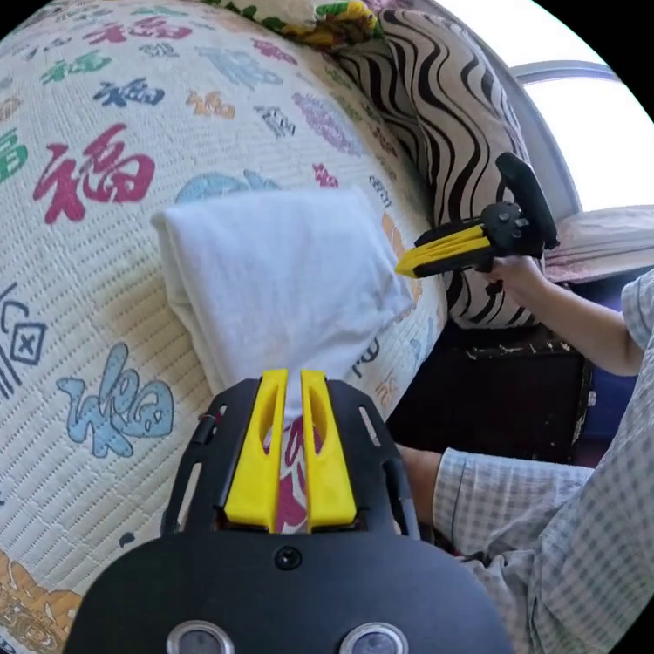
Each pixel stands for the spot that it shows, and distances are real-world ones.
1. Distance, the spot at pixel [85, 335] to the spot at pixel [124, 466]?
4.3 inches
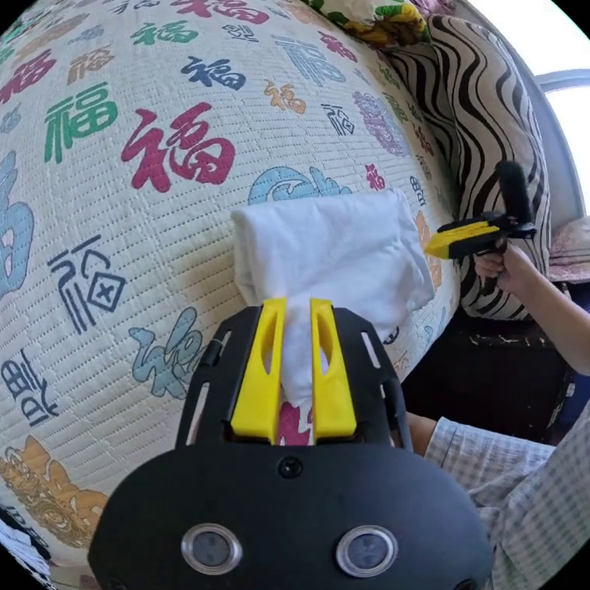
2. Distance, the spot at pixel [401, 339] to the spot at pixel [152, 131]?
17.3 inches
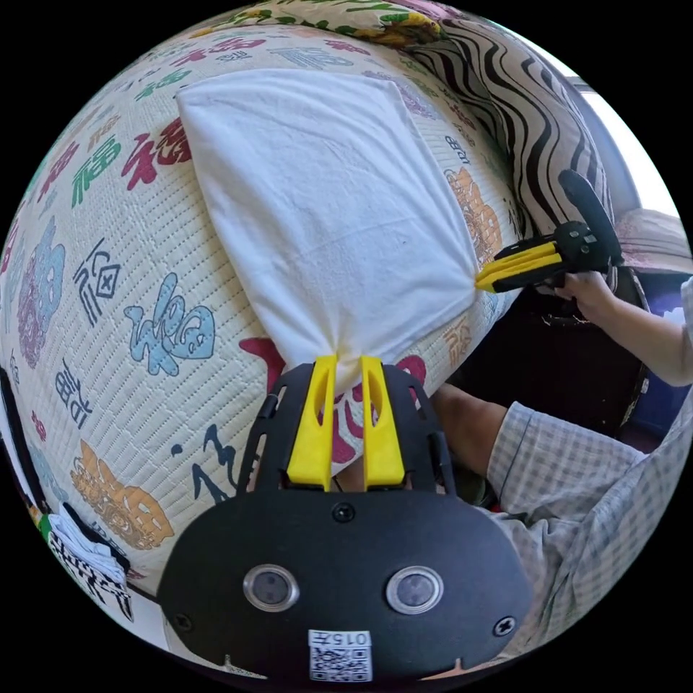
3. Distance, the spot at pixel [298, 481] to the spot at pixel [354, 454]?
7.2 inches
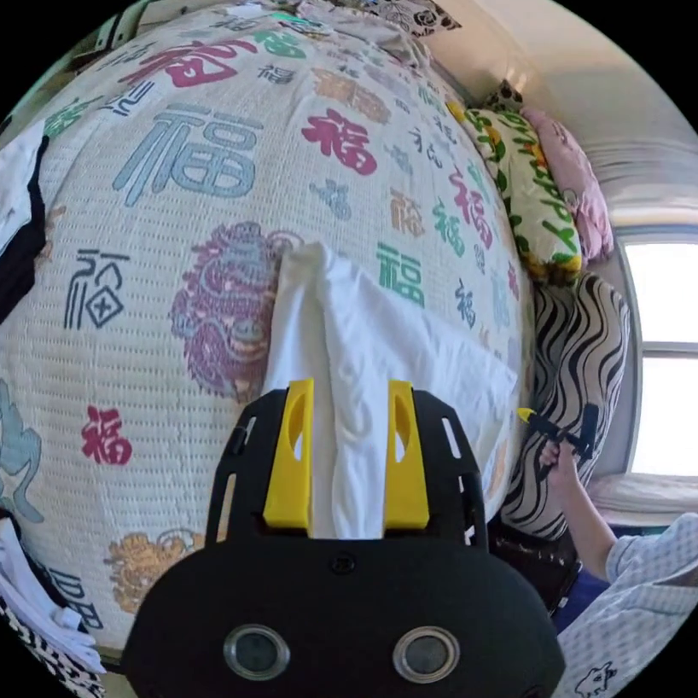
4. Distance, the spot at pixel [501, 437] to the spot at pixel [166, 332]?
29.7 inches
